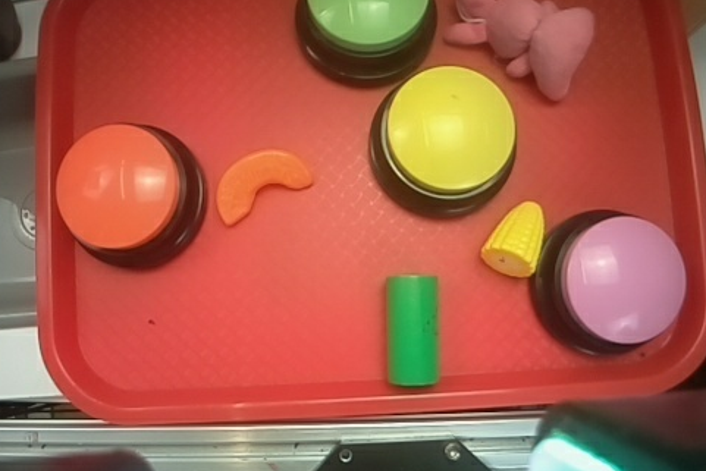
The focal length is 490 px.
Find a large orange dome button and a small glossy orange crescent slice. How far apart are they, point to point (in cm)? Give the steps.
Large orange dome button: at (125, 192), depth ~ 26.7 cm
Small glossy orange crescent slice: at (261, 182), depth ~ 29.1 cm
Gap across the image ~ 7.3 cm
Depth gap = 29.1 - 26.7 = 2.4 cm
Total distance = sqrt(gap across the image**2 + depth gap**2) = sqrt(7.3**2 + 2.4**2) = 7.7 cm
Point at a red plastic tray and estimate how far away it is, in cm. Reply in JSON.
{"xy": [85, 374], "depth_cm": 28.5}
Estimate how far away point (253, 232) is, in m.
0.296
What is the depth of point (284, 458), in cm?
28.7
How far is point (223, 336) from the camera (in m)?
0.292
